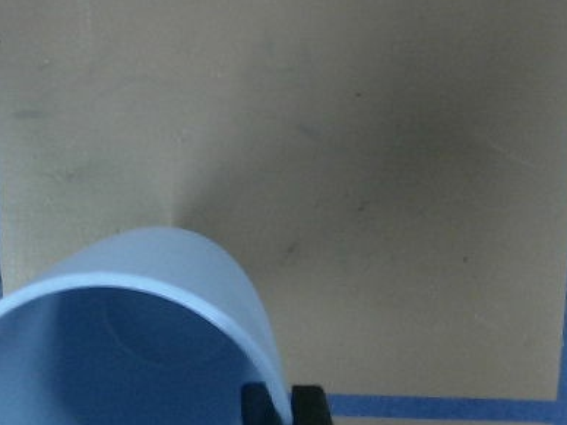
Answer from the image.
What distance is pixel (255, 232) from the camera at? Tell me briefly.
From where the picture was taken, pixel (255, 232) is about 269 millimeters away.
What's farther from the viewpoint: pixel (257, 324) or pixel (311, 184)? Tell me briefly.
Of the pair pixel (257, 324) and pixel (311, 184), the one farther out is pixel (311, 184).
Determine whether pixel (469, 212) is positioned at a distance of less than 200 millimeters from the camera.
no
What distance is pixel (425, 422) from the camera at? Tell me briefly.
The depth of pixel (425, 422) is 286 millimeters.
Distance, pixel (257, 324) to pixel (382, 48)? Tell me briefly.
From pixel (257, 324) to pixel (382, 48) it is 128 millimeters.
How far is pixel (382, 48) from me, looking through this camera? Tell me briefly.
Pixel (382, 48) is at a depth of 255 millimeters.
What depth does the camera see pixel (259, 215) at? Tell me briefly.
Pixel (259, 215) is at a depth of 268 millimeters.
